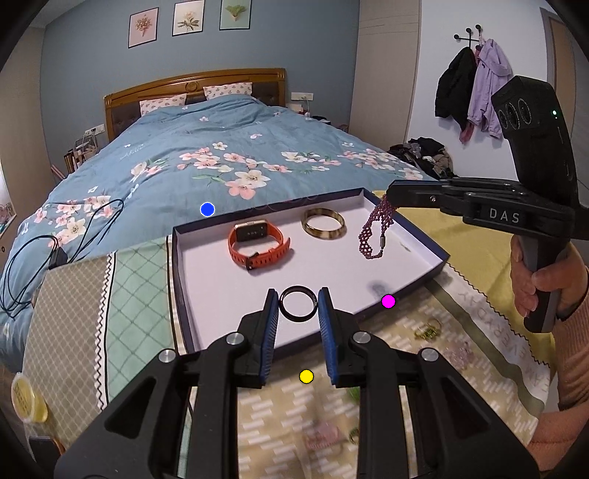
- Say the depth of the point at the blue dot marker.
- around 457 mm
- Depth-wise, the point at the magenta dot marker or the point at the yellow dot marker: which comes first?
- the point at the yellow dot marker
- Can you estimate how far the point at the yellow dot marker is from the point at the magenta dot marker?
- around 105 mm
